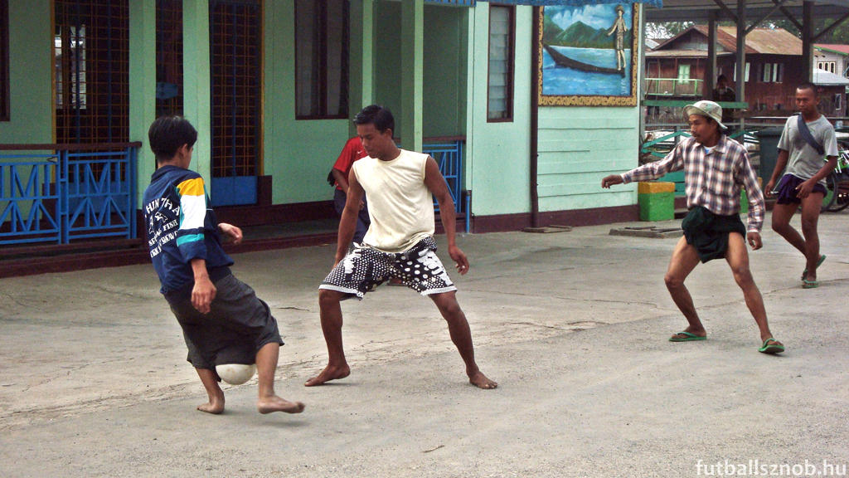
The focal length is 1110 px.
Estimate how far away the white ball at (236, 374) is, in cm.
536.7
